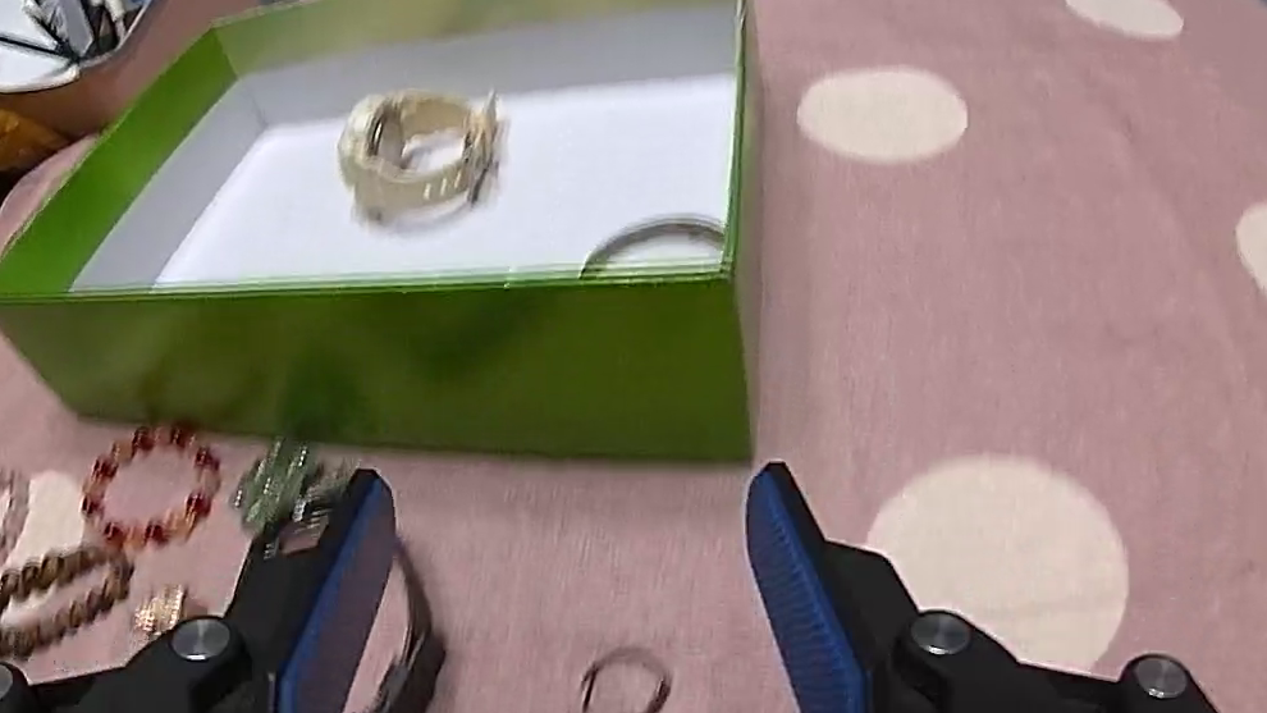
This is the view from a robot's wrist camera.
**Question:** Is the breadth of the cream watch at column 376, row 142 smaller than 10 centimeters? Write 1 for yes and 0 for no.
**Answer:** 1

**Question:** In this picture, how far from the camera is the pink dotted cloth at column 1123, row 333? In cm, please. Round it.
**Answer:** 20

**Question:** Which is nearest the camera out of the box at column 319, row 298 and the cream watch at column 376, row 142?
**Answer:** box

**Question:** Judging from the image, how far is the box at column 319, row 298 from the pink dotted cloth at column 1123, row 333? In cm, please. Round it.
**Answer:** 24

